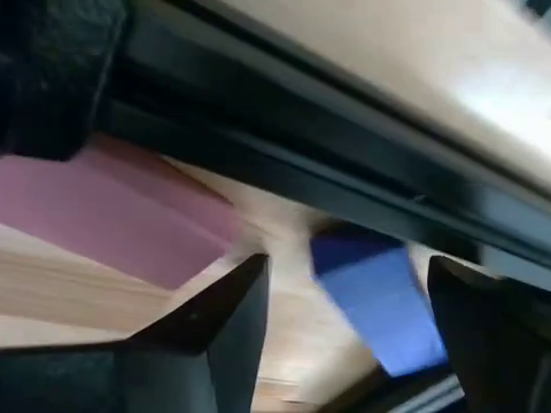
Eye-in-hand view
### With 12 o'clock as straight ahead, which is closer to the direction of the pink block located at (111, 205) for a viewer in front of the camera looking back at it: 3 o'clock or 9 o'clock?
3 o'clock

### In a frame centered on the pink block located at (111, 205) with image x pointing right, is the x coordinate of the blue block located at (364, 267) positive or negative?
positive

